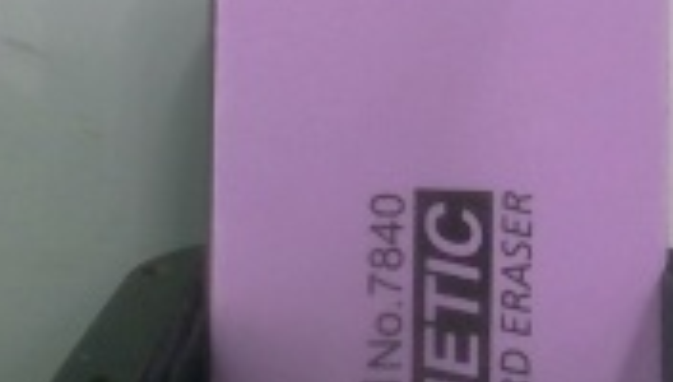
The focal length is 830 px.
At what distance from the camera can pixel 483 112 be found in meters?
0.086

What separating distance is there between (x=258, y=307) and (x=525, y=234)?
1.09 inches

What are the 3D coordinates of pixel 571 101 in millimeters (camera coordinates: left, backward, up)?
(-24, -87, 9)

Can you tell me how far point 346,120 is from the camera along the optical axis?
8.5cm

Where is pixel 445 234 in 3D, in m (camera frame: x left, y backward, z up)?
(-0.011, -0.083, -0.005)

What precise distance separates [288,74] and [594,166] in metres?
0.033

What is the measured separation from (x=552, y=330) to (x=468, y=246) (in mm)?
12

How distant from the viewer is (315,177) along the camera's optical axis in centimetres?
8.3

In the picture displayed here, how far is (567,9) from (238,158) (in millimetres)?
38

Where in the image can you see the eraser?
(434,273)

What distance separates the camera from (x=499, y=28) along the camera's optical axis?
0.088 m

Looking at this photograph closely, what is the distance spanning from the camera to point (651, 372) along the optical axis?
84 millimetres

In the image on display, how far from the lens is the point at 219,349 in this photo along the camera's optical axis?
80 mm

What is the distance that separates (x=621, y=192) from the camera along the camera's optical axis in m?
0.086

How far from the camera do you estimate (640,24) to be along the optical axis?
90 millimetres
